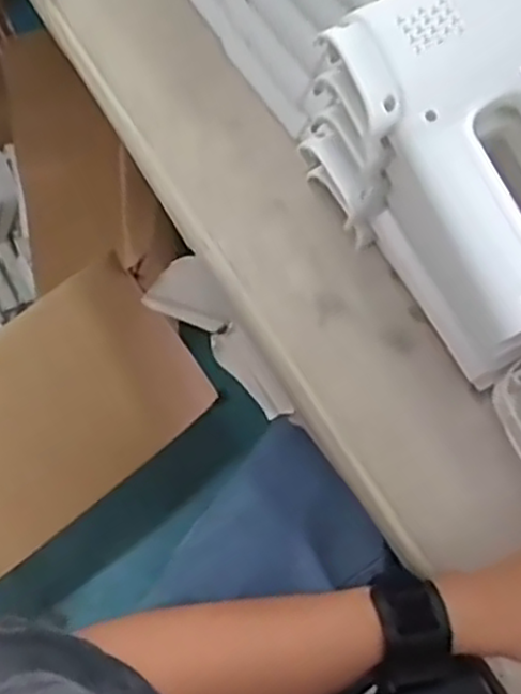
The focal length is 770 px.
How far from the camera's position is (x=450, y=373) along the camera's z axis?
493mm

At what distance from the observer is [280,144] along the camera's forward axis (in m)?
0.525

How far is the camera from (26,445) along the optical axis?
0.843 meters

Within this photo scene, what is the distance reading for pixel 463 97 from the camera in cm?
39.3

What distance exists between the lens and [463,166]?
385 mm

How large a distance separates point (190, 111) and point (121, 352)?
1.340 ft

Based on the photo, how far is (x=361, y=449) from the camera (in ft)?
1.576

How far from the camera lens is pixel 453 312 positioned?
0.452 meters

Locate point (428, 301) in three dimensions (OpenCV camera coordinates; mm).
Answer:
(98, -27, 475)

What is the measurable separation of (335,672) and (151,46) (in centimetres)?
42.4

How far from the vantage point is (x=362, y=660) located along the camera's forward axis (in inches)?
15.50

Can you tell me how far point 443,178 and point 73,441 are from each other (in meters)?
0.601

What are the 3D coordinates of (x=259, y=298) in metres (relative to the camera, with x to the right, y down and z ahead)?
(-0.003, -0.031, 0.501)

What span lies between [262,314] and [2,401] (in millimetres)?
442

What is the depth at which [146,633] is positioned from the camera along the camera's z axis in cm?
37.5

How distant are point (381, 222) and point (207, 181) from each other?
0.120 meters

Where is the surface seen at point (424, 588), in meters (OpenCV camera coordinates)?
(0.084, 0.128, 0.411)
